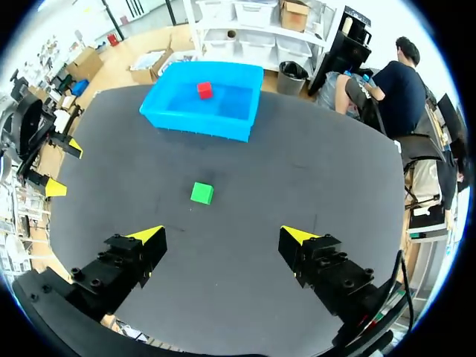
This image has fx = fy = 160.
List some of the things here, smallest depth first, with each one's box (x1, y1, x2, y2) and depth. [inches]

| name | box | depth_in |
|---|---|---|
| green cube | [190, 182, 213, 205] | 9.9 |
| red cube | [197, 82, 213, 100] | 12.2 |
| blue plastic bin | [140, 62, 264, 142] | 13.4 |
| white storage bin | [276, 36, 312, 67] | 36.2 |
| gray trash can | [277, 61, 308, 96] | 38.2 |
| white storage bin | [239, 30, 275, 63] | 38.4 |
| white storage bin | [204, 29, 236, 60] | 38.6 |
| white shelf | [202, 44, 312, 76] | 43.9 |
| cardboard box | [128, 45, 173, 84] | 44.1 |

